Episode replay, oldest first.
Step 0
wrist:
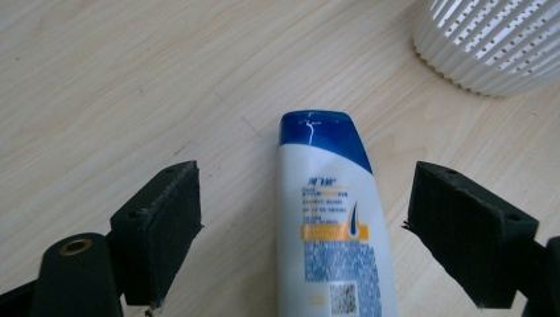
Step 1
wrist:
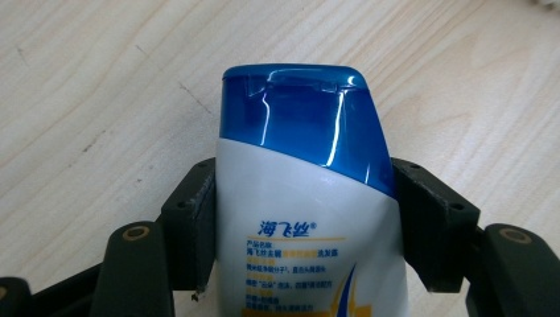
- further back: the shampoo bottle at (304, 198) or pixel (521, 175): pixel (521, 175)
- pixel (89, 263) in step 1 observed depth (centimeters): 12
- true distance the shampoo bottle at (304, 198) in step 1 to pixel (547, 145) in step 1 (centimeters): 13
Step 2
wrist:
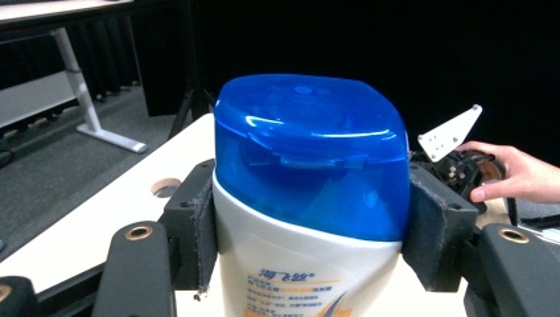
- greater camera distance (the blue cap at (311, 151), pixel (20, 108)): pixel (20, 108)
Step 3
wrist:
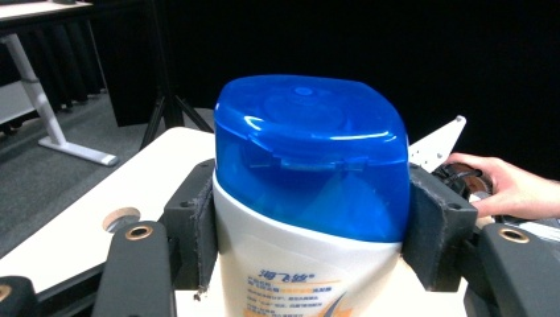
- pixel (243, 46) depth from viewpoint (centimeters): 120
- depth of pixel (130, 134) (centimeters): 167
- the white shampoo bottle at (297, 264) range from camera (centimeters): 7
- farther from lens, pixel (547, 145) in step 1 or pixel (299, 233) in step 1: pixel (547, 145) in step 1
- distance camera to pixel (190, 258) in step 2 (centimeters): 7
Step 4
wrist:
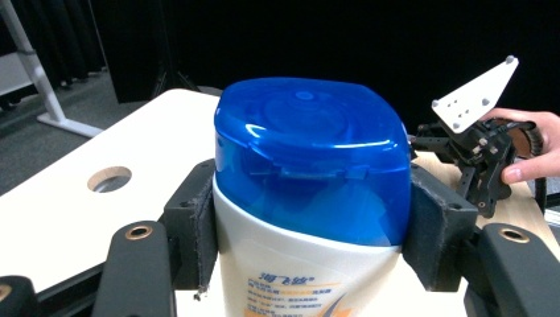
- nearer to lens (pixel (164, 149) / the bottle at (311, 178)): bottle at (311, 178)
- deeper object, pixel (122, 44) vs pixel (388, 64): pixel (122, 44)
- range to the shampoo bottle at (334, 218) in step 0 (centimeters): 14
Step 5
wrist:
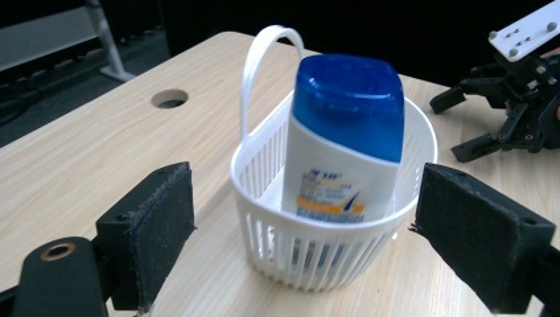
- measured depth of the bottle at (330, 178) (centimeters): 13
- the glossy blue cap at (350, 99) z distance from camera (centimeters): 11
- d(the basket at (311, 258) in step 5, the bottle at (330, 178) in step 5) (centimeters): 6
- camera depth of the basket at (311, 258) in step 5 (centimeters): 17
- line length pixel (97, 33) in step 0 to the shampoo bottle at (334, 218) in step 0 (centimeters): 21
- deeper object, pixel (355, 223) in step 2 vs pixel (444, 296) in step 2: pixel (444, 296) in step 2
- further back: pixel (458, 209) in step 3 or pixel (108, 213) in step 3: pixel (108, 213) in step 3
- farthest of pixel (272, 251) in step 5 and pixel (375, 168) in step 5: pixel (272, 251) in step 5
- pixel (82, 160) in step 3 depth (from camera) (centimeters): 146
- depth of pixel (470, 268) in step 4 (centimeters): 7
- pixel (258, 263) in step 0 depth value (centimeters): 17
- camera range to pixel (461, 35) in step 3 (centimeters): 76
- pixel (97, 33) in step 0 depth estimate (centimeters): 21
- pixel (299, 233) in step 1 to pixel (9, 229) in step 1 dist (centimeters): 13
